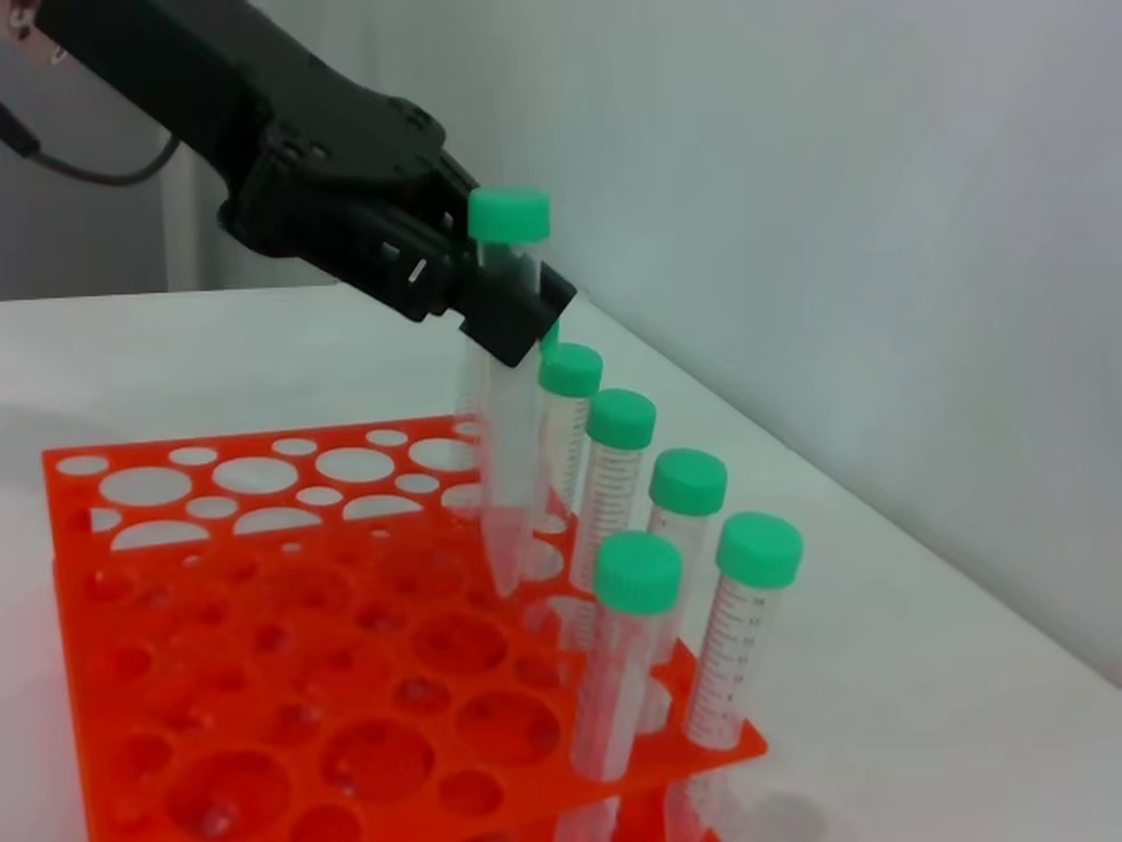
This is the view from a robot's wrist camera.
Judging by the image, how wide do you think the green cap seen at (637, 562) is? Reply in plain English. I'd estimate 0.8 inches.
